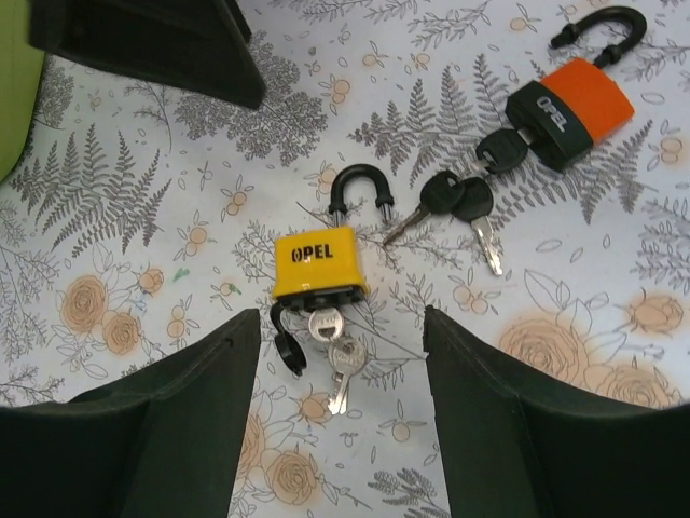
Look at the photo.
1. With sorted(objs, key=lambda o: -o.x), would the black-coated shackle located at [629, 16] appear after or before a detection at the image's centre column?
before
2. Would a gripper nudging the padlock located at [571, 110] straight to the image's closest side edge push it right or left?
right
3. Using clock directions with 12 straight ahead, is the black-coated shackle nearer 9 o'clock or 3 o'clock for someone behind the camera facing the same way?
3 o'clock
